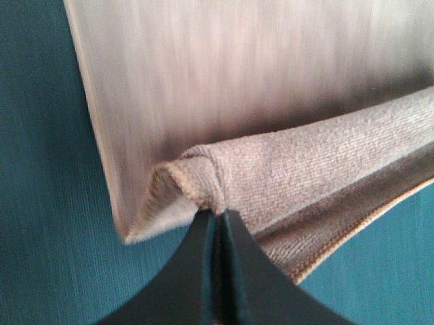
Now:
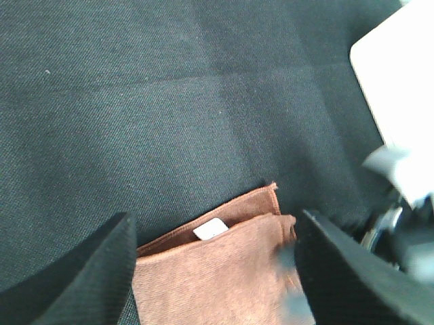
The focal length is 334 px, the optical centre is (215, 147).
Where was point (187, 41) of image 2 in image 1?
out of view
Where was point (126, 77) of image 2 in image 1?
out of view
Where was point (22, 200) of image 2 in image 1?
out of view
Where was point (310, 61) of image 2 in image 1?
out of view
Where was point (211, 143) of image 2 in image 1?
out of view
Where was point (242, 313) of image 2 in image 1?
[359, 33]
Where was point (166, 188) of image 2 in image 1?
out of view
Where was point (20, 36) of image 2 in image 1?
out of view
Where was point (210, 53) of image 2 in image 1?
out of view
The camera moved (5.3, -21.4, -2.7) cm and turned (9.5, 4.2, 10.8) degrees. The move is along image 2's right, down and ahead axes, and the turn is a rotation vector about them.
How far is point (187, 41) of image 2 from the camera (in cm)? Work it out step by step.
Same point in image 1: out of view, so can't triangulate
Depth by eye ≈ 36.6 cm
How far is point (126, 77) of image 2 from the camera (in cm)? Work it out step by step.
Same point in image 1: out of view, so can't triangulate
Depth by eye ≈ 31.9 cm
